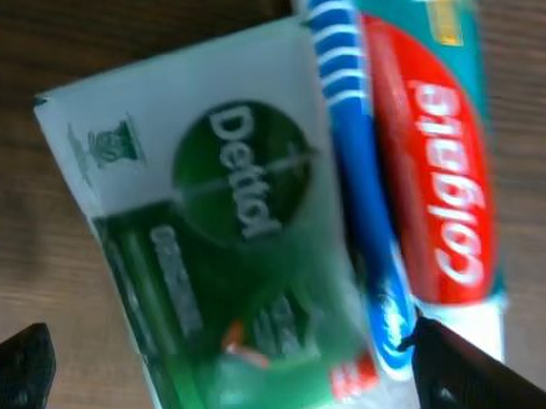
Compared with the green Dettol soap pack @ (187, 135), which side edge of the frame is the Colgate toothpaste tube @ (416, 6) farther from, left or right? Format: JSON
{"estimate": "left"}
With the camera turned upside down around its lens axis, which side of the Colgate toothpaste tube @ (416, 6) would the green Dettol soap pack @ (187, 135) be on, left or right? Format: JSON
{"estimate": "right"}
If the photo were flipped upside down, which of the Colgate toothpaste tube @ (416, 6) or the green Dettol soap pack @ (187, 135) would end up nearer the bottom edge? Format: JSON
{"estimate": "the Colgate toothpaste tube"}
